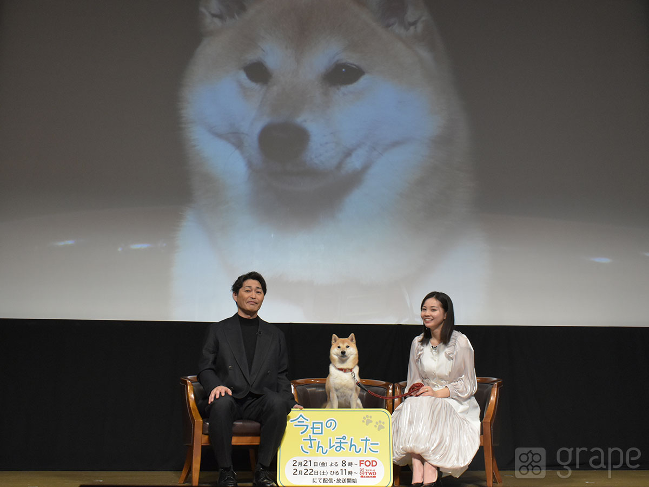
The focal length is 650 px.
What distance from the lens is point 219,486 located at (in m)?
3.35

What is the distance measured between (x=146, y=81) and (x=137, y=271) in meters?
1.49

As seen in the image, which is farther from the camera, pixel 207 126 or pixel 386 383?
pixel 207 126

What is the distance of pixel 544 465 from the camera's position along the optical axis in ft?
15.5

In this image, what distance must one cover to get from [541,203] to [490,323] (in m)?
1.05

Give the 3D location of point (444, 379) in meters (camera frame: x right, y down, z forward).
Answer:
(0.69, 0.78, 3.77)

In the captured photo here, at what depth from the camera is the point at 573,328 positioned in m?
4.93

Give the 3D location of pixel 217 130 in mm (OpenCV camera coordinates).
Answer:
(-836, -887, 5094)

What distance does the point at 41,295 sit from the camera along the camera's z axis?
15.7 feet

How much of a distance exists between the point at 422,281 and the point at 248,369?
68.9 inches

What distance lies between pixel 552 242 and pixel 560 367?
967 millimetres

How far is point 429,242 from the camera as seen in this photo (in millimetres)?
5051

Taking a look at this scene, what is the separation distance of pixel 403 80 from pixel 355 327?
2001mm

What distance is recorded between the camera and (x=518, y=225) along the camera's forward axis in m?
5.13

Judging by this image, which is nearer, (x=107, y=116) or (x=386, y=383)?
(x=386, y=383)

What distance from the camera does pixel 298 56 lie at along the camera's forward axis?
5.16 m

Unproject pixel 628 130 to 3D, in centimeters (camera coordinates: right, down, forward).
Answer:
(249, -93, 534)

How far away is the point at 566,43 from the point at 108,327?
4.28m

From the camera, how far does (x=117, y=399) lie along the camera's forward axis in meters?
4.62

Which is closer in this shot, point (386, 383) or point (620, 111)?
point (386, 383)

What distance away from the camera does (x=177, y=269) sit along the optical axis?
16.1 ft
